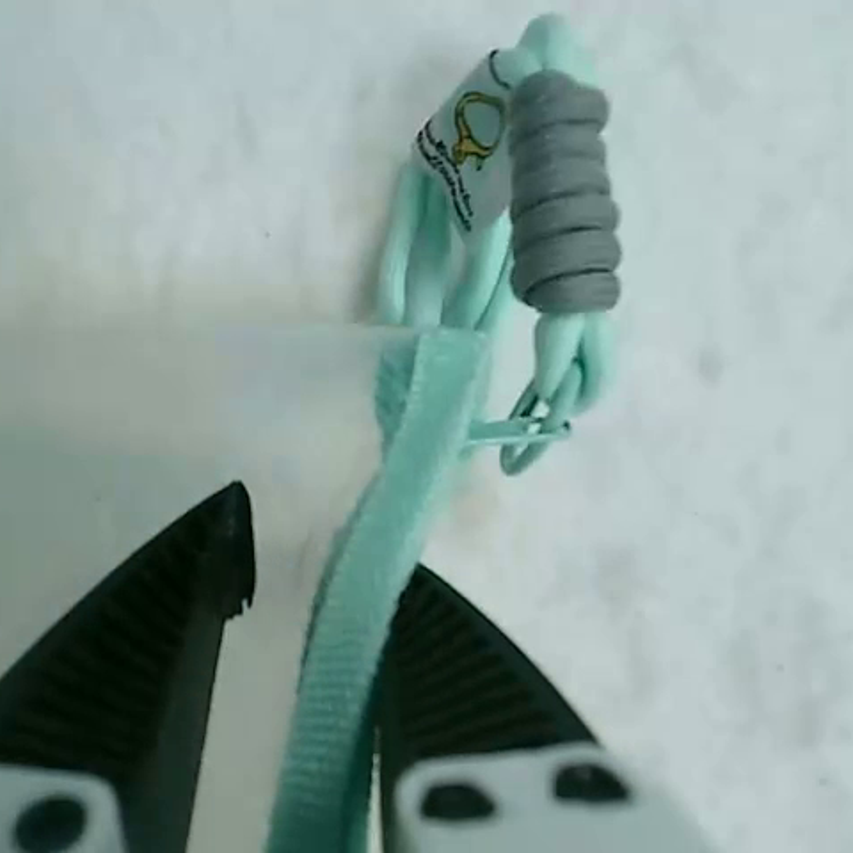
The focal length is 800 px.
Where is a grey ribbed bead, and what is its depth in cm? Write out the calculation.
Position in the image: (566, 178)
Endpoints: (512, 194), (609, 191)
Apparent size = √((609 − 512)² + (194 − 191)²) = 97 px
Actual size ≈ 1.5 cm
Depth = focal length × actual size ÷ apparent size = 800 × 1.5 ÷ 97 = 12.4 cm
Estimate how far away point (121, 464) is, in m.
0.151
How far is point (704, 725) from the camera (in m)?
0.166
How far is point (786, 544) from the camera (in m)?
0.168
